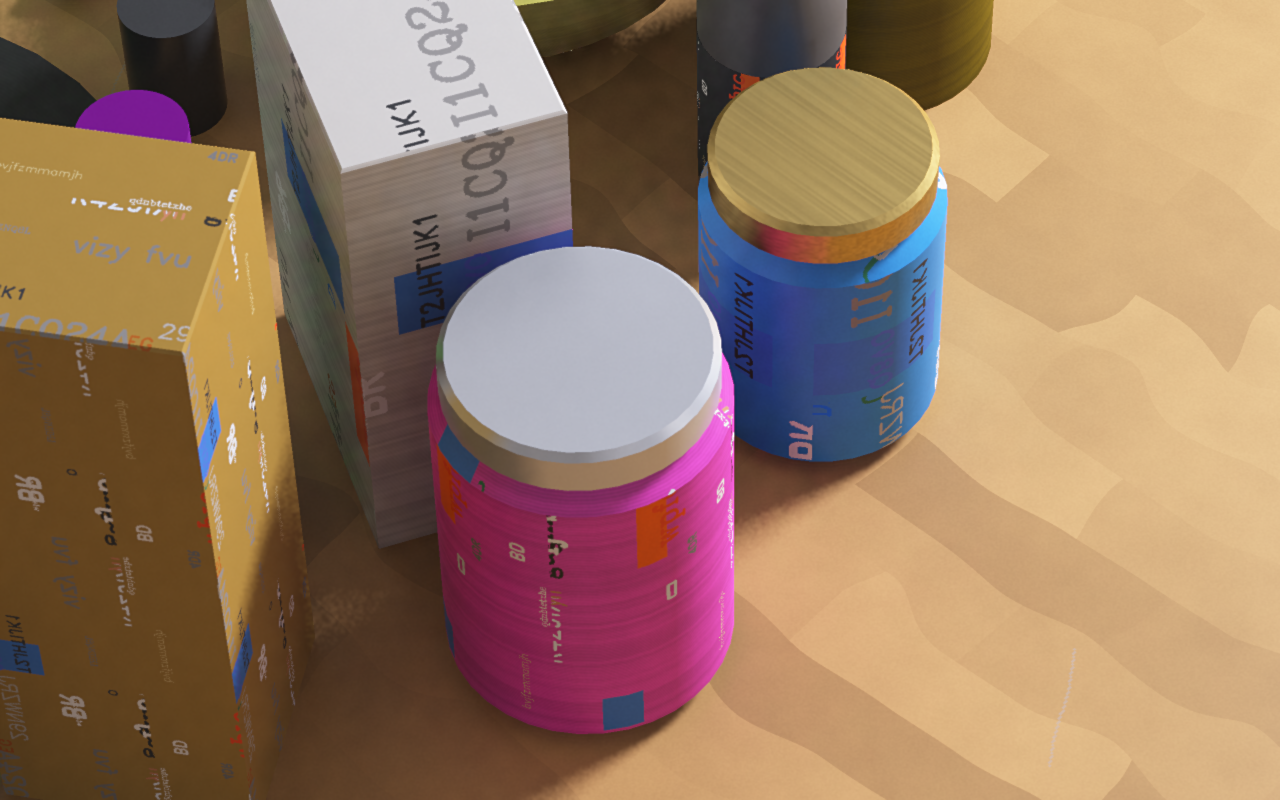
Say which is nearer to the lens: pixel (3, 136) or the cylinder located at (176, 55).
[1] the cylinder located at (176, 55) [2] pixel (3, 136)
[2]
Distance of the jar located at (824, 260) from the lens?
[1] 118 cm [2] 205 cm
[1]
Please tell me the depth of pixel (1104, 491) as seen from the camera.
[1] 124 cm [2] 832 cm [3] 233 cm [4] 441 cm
[1]
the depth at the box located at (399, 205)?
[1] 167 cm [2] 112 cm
[2]
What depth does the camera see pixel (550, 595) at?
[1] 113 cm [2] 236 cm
[1]
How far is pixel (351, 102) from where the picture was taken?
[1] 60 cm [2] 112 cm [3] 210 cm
[2]
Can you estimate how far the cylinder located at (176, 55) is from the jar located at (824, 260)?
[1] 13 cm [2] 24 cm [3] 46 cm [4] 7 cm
[2]
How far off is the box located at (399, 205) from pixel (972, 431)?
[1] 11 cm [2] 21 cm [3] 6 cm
[2]
